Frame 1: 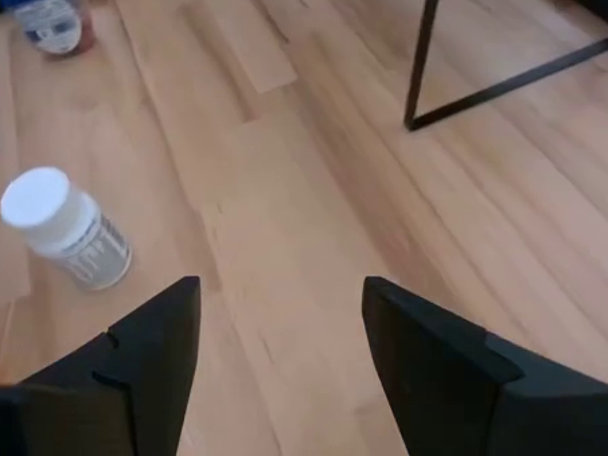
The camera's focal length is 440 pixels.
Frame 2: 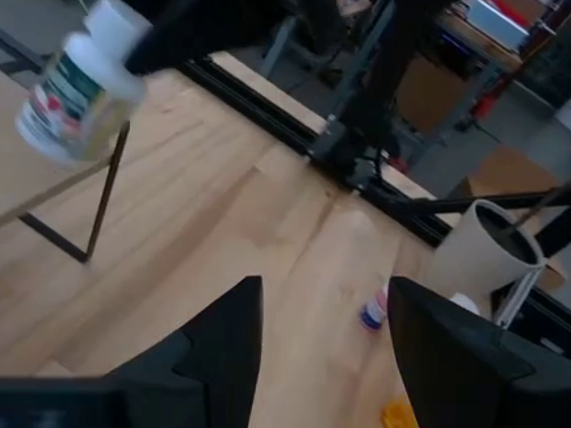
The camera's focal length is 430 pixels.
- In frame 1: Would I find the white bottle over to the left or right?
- left
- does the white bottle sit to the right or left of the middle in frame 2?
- left
